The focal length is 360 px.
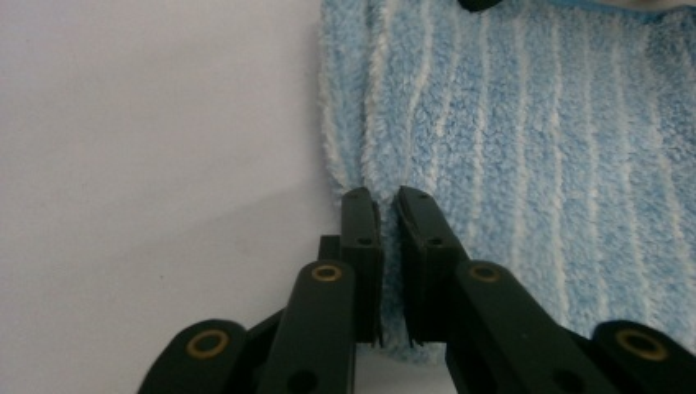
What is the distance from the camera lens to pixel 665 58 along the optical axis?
0.534 feet

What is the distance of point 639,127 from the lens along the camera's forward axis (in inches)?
5.73

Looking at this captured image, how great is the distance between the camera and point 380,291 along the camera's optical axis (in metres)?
0.078

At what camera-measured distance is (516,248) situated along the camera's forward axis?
10.8 cm

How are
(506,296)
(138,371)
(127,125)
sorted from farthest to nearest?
(127,125)
(138,371)
(506,296)

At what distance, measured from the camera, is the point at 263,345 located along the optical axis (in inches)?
2.58

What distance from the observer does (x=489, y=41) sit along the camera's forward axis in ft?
0.481

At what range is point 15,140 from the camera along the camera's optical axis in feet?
0.358

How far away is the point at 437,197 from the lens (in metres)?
0.110

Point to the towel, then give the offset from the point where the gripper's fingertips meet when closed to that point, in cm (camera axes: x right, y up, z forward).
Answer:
(526,148), offset (5.5, 2.5, 1.5)

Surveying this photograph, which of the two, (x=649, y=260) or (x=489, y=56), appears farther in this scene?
(x=489, y=56)

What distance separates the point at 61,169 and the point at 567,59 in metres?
0.198

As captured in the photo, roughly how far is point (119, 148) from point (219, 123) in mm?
32

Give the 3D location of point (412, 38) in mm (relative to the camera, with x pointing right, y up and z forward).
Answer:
(23, 57, 127)

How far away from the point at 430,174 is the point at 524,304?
0.186 ft

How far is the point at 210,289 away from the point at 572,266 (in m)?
0.110

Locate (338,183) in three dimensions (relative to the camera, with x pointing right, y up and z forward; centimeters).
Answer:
(-0.3, 0.4, 10.5)

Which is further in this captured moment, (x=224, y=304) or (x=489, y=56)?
(x=489, y=56)
